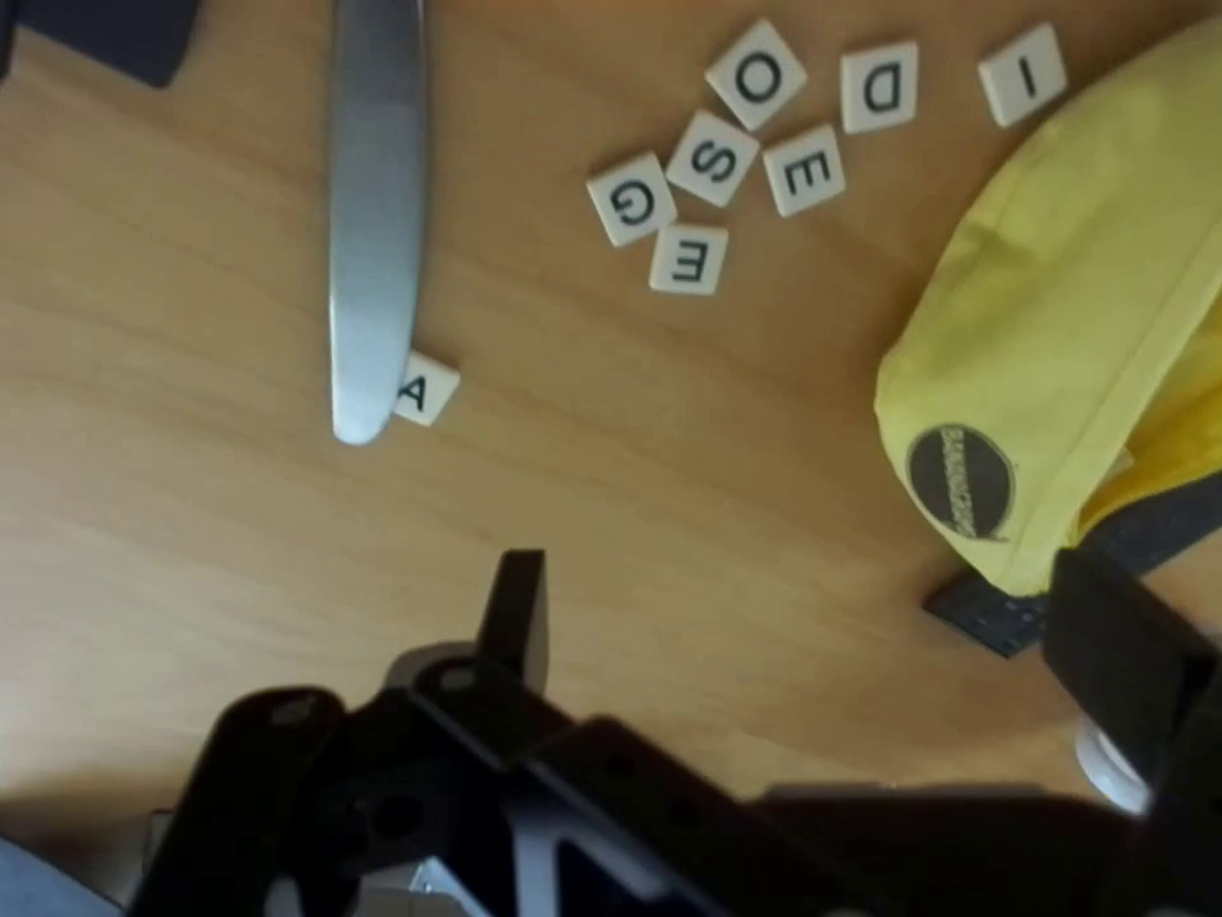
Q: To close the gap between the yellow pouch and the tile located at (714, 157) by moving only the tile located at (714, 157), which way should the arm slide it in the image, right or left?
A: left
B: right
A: B
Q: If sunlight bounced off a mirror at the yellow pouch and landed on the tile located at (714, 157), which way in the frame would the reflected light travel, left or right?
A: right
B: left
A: B
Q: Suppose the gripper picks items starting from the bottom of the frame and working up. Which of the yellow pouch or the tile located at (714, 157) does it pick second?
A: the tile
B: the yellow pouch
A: A
